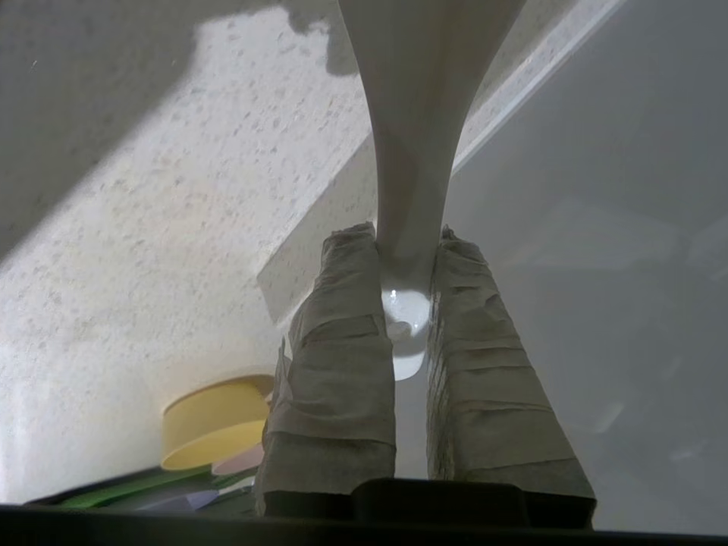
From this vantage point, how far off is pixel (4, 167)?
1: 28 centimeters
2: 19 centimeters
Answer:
2
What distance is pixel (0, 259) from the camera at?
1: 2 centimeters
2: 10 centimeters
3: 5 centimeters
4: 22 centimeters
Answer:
4
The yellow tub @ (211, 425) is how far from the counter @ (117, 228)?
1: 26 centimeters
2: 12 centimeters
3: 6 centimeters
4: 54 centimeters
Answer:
1
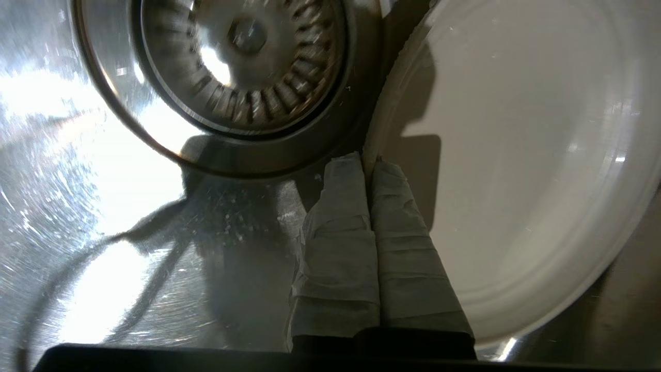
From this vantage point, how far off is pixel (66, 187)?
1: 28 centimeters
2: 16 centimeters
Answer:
2
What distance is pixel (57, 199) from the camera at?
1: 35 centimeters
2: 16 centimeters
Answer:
2
